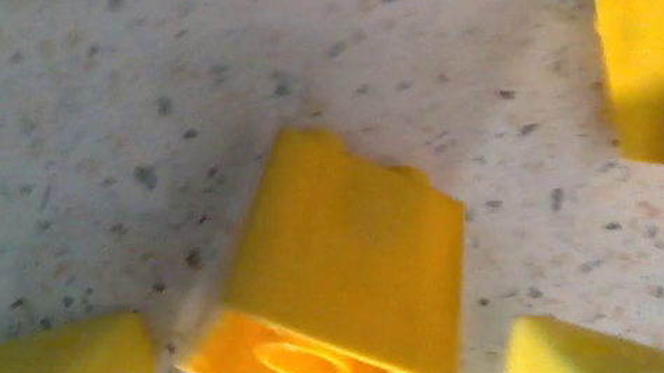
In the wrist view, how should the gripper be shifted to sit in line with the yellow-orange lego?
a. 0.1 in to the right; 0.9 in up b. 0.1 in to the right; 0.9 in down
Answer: a
